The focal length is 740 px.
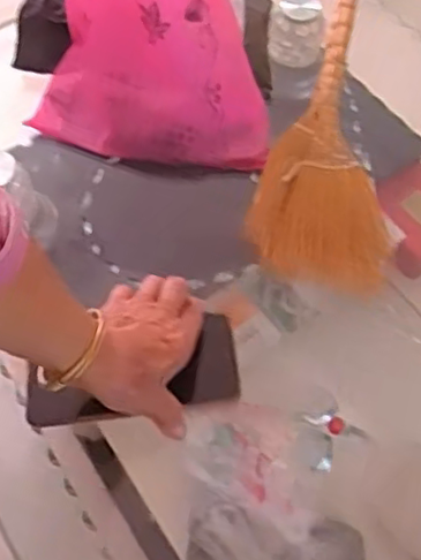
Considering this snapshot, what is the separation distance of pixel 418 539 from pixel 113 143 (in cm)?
45.5

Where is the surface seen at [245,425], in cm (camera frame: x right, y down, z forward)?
(3.2, 13.4, 72.6)

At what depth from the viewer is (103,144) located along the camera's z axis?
0.695m

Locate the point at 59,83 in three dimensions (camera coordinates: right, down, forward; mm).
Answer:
(-151, -196, 709)

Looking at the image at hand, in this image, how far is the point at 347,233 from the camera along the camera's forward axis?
62.4 centimetres

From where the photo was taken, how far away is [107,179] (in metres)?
1.029

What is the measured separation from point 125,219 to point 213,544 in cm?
48.7

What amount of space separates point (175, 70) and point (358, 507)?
0.434 meters

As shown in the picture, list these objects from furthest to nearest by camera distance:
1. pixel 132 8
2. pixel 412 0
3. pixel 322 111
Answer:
pixel 412 0, pixel 322 111, pixel 132 8

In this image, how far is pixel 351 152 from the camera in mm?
677

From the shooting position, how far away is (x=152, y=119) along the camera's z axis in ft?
2.156

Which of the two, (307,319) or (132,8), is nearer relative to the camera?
(132,8)

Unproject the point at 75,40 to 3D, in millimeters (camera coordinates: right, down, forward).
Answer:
(-135, -239, 705)

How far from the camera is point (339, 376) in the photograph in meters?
0.794

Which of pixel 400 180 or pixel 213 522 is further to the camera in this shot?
pixel 400 180

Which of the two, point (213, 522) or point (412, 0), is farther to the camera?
point (412, 0)

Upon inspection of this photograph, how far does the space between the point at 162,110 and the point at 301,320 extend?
0.970ft

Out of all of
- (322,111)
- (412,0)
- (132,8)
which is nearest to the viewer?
(132,8)

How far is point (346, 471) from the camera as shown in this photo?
730 millimetres

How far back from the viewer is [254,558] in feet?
2.233

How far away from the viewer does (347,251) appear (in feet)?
2.024

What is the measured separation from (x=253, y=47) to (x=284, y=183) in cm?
15.7

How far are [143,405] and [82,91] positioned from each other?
1.062ft
